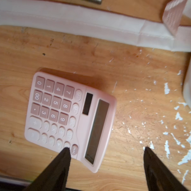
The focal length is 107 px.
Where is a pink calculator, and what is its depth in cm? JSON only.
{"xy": [69, 115], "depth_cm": 17.6}
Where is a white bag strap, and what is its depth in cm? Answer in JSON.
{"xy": [66, 21], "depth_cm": 17.6}
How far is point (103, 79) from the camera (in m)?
0.190
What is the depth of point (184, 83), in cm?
19.2
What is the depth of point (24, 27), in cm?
17.7
